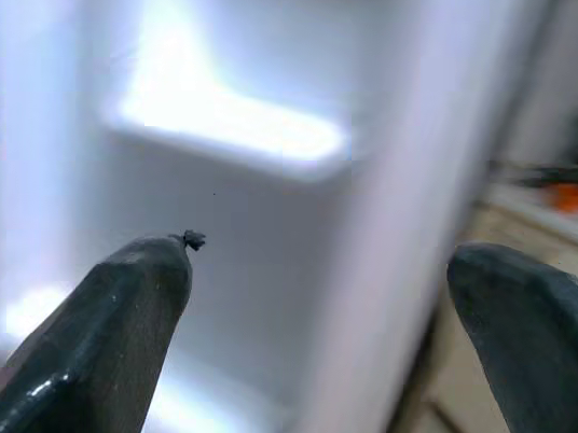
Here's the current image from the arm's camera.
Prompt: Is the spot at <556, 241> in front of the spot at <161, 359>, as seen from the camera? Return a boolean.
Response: False

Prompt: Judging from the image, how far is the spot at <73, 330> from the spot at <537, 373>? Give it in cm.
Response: 7.2

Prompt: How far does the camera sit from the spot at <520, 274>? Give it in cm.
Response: 7.8

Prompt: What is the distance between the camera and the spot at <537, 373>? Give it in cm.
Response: 7.1

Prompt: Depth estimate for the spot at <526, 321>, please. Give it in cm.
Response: 7.4

